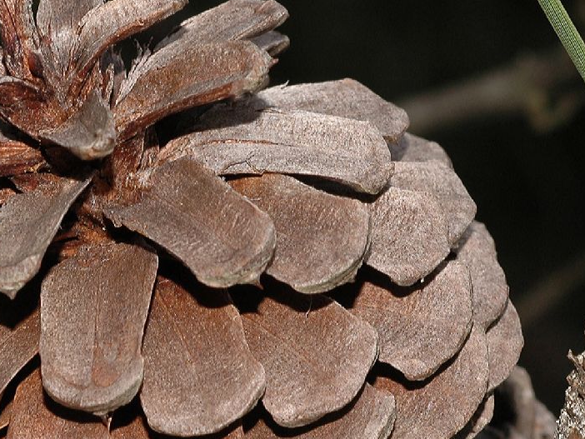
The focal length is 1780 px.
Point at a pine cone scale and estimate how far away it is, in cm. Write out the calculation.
Pixel: (96, 325)
Edge pixels: (80, 409), (110, 242)
Size in the image = √((110 − 80)² + (409 − 242)²) = 170 px
True size ≈ 1.5 cm
Depth = focal length × true size / size in the image = 1780 × 1.5 / 170 = 15.7 cm
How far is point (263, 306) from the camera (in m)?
0.165
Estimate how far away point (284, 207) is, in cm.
16.3
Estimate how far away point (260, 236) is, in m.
0.156
